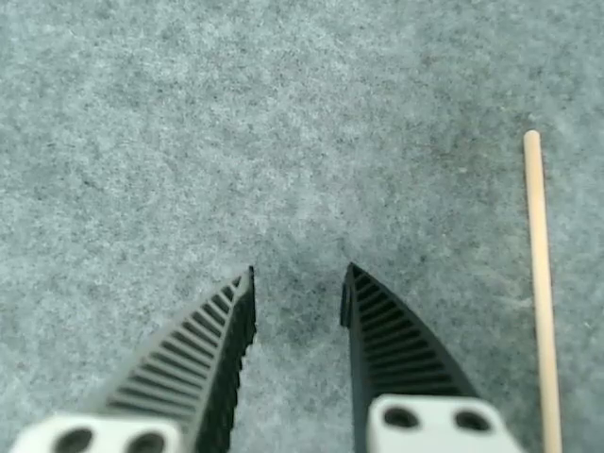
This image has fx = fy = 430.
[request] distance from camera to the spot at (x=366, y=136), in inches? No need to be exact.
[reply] It's 7 inches away.
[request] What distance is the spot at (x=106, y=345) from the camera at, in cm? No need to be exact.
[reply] Roughly 17 centimetres from the viewpoint.
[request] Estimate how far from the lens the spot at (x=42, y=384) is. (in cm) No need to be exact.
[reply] 17 centimetres or so.
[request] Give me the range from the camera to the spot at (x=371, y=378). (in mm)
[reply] Roughly 89 millimetres from the viewpoint.
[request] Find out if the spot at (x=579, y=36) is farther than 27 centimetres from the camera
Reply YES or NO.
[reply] NO
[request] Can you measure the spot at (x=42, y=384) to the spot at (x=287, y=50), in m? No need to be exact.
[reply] Around 0.17 metres.
